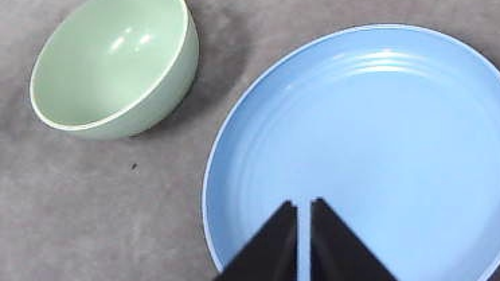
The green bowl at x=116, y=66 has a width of 5.3 in.
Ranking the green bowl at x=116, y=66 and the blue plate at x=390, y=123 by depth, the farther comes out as the green bowl.
